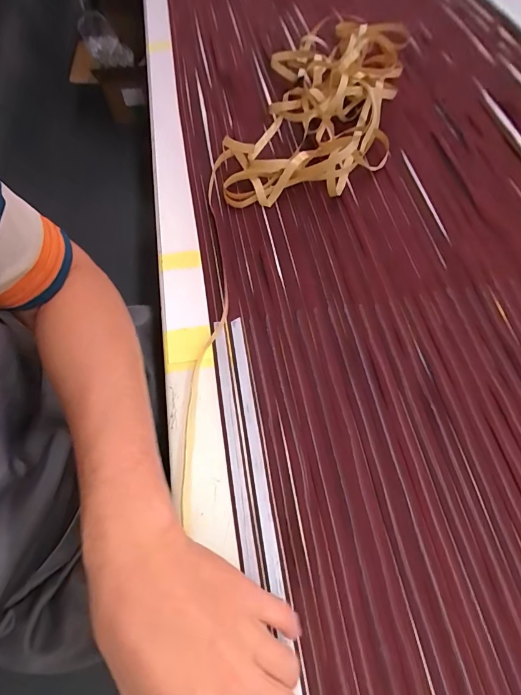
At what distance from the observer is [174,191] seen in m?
0.56

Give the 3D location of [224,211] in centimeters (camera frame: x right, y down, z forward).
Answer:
(-4.3, -16.4, 45.7)

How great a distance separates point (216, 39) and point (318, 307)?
1.712 ft

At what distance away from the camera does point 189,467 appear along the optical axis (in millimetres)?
318

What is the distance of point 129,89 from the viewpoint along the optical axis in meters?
1.36

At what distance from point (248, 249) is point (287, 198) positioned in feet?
0.30

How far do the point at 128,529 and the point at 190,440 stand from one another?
126 mm

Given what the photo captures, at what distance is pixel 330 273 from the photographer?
424mm

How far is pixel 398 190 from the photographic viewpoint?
46.6cm

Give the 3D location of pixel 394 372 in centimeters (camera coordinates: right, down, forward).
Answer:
(12.9, 2.4, 36.4)

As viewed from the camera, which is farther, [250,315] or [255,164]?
[255,164]

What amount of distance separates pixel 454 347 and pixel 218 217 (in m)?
0.30

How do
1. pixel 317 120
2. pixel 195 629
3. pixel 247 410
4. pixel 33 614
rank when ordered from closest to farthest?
pixel 195 629 → pixel 247 410 → pixel 33 614 → pixel 317 120

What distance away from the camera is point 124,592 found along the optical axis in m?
0.19

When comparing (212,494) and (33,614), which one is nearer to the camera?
(212,494)

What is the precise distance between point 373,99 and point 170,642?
593mm

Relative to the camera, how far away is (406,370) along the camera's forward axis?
14.42 inches

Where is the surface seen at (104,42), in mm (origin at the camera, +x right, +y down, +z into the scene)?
(-516, -1009, 1252)

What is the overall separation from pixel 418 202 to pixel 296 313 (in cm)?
21.9

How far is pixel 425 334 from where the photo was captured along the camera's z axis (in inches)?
14.96

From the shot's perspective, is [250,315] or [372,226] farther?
[372,226]

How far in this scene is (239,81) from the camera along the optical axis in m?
0.56

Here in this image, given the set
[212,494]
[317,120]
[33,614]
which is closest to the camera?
[212,494]
